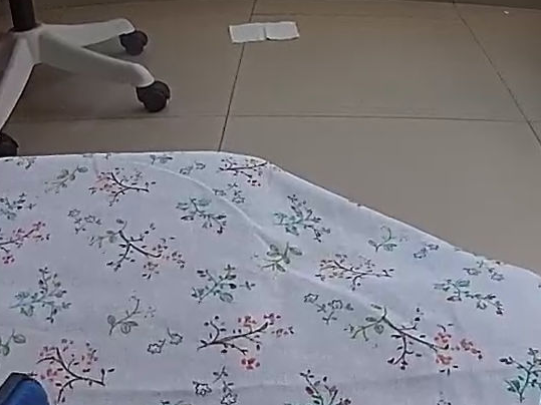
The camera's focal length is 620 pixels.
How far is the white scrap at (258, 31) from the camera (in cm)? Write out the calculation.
Physical span ≈ 17.1 cm
Opposite edges: (230, 34), (298, 29)
Apparent span = sqrt((298 - 230)^2 + (34 - 29)^2) = 68 px
Distance = focal length * physical span / apparent span = 620 * 17.1 / 68 = 155.9 cm
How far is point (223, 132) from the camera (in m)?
1.10
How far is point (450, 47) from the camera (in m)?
1.43
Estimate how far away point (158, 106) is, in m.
1.16
